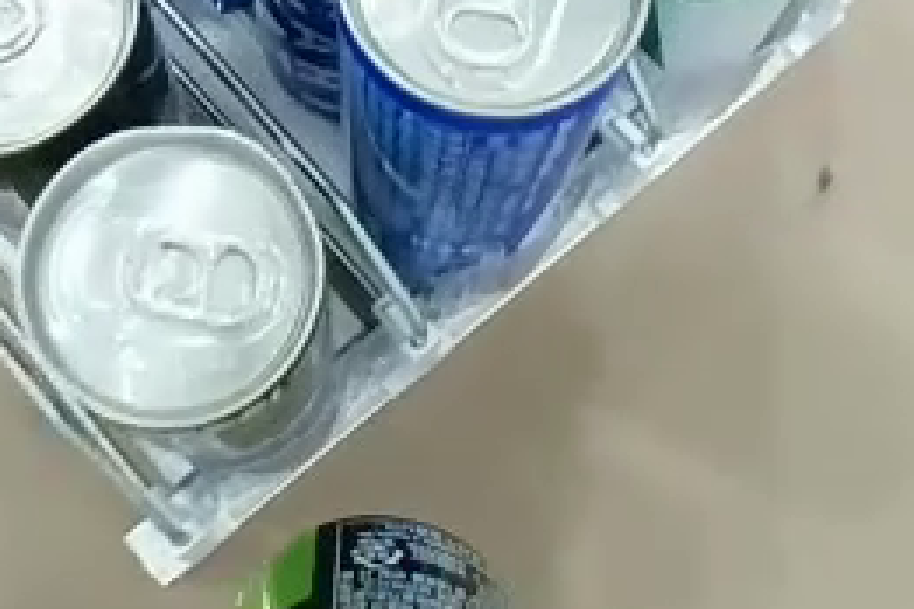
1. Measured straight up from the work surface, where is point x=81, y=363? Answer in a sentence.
Relative to the work surface, the height of point x=81, y=363 is 125 millimeters.
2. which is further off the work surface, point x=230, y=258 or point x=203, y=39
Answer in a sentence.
Of point x=230, y=258 and point x=203, y=39, point x=230, y=258 is higher.
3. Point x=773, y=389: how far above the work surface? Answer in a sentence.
Relative to the work surface, the height of point x=773, y=389 is 0 millimeters.
